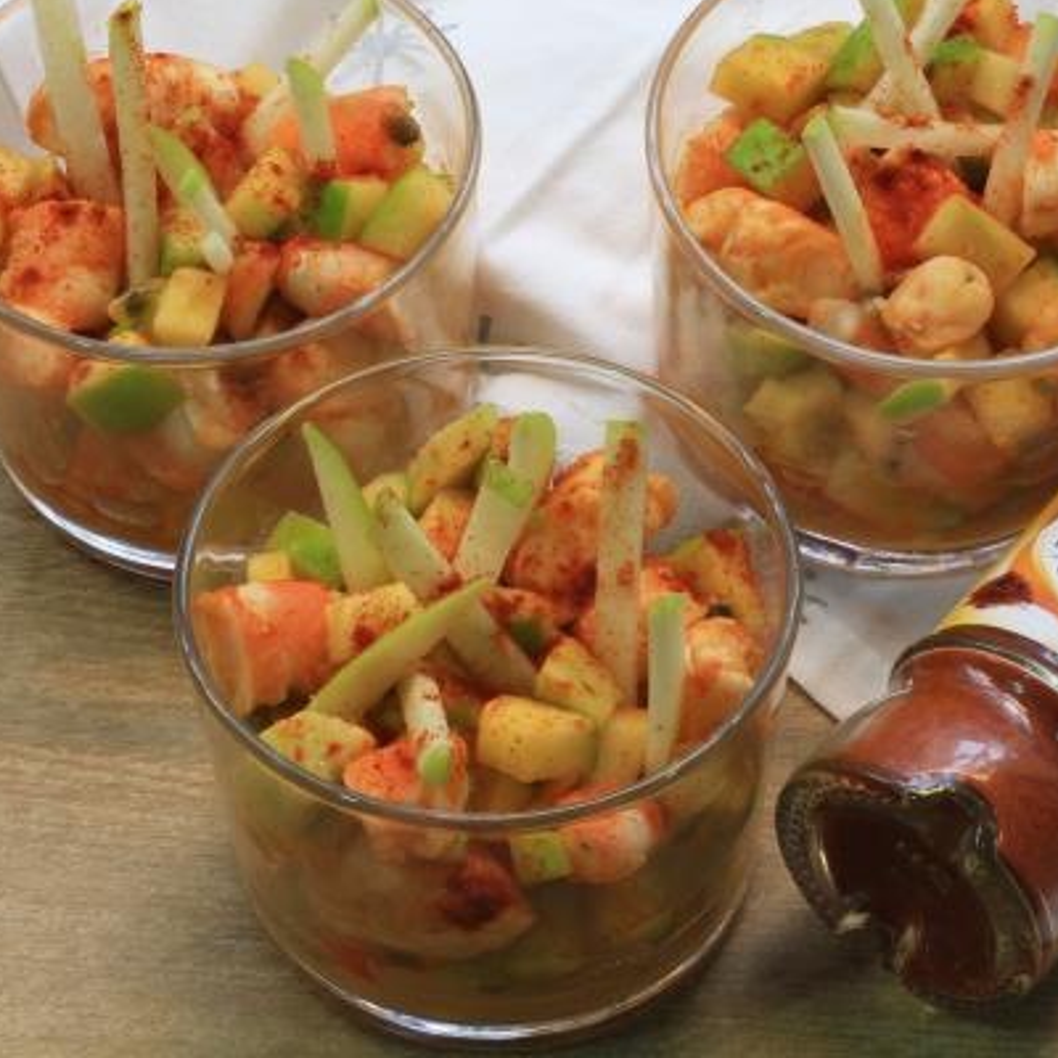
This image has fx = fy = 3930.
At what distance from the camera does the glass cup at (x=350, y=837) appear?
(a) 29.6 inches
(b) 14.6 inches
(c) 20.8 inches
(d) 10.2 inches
(c) 20.8 inches
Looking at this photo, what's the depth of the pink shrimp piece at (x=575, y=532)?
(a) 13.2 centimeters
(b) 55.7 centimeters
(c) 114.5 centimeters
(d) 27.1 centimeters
(b) 55.7 centimeters
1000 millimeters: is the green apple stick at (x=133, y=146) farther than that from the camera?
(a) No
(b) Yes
(a) No
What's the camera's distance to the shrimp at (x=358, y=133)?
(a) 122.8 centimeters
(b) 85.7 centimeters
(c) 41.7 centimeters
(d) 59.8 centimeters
(d) 59.8 centimeters
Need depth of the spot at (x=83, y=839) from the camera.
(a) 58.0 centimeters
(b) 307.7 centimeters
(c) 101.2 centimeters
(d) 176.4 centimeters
(a) 58.0 centimeters
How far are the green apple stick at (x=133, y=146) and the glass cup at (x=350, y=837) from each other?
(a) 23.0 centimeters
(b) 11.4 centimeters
(b) 11.4 centimeters
